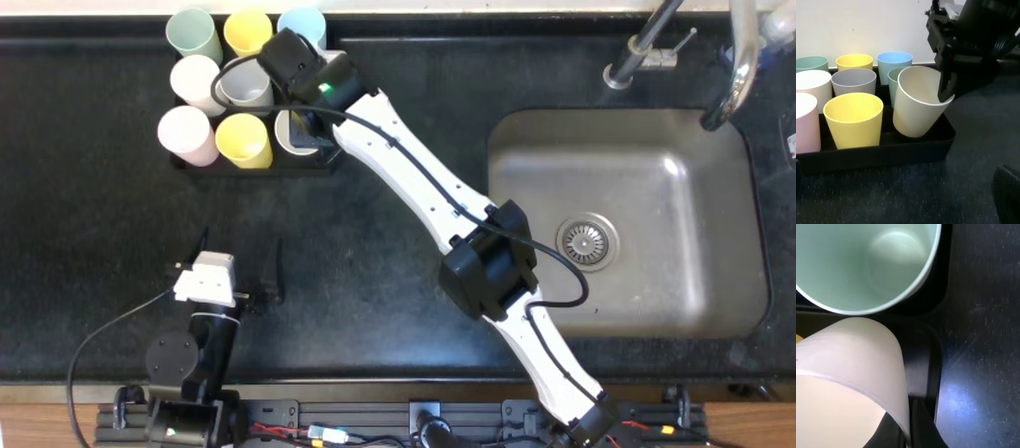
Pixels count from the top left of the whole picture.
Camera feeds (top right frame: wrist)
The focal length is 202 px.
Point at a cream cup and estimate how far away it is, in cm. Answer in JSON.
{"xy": [918, 103], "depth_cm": 24.1}
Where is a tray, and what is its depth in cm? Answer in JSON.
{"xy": [878, 155], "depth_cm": 26.9}
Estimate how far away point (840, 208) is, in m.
0.234
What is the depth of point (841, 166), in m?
0.274
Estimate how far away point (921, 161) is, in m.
0.288
